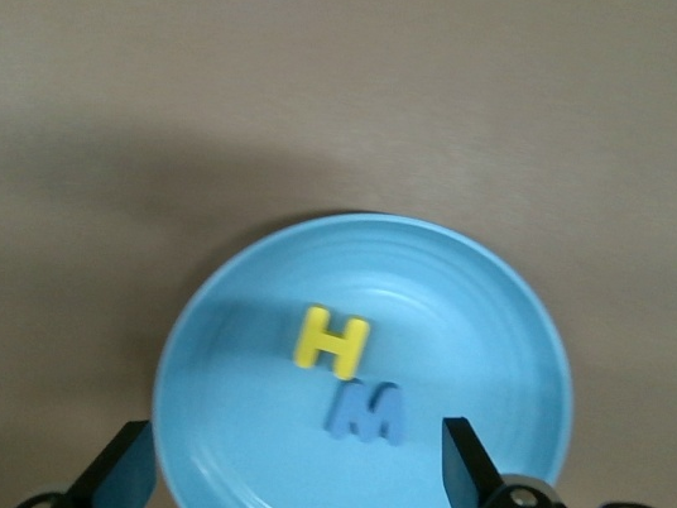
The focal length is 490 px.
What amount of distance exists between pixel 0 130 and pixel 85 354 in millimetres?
115

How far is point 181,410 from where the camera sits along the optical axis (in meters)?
0.234

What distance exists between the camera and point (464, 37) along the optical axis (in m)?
0.231

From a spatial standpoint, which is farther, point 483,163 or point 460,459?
point 483,163

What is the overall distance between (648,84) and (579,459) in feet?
0.651

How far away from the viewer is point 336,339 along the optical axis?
0.238 meters

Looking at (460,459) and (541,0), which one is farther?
(541,0)

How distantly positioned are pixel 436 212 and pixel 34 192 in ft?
0.642

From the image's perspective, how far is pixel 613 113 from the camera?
241mm

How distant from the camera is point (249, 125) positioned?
0.232m

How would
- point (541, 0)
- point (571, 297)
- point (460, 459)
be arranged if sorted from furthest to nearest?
point (571, 297)
point (541, 0)
point (460, 459)

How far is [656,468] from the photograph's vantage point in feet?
0.886

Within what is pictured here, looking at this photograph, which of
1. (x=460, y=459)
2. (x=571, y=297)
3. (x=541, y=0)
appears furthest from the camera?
(x=571, y=297)

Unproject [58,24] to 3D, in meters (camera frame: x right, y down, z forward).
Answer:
(-0.129, -0.106, 0.221)

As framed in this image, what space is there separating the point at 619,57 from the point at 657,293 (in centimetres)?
12.2

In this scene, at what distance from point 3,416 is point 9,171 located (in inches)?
4.91

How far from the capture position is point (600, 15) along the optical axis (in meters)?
0.233

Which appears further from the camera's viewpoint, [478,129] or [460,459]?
[478,129]

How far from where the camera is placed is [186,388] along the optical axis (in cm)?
23.3

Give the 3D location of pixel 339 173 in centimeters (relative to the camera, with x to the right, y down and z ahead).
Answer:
(0.0, -3.9, 23.8)

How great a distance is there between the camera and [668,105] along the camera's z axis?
0.241 meters

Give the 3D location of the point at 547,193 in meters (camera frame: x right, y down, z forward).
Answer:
(0.105, -0.030, 0.245)

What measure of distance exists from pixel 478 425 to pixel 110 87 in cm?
24.8
